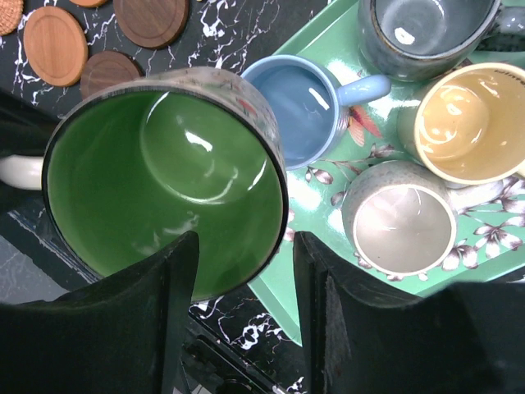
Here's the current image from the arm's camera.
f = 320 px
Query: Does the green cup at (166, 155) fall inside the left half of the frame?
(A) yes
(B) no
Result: (A)
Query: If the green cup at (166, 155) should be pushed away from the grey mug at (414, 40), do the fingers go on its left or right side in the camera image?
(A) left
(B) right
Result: (B)
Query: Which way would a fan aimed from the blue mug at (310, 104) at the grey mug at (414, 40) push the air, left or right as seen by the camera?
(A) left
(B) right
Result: (B)
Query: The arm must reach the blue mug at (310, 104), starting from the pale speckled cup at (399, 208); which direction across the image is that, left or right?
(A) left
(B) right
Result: (A)
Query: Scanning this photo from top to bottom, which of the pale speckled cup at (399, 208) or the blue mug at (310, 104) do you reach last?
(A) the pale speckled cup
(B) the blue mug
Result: (A)
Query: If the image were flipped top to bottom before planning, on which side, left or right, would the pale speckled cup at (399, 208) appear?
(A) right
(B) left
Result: (A)
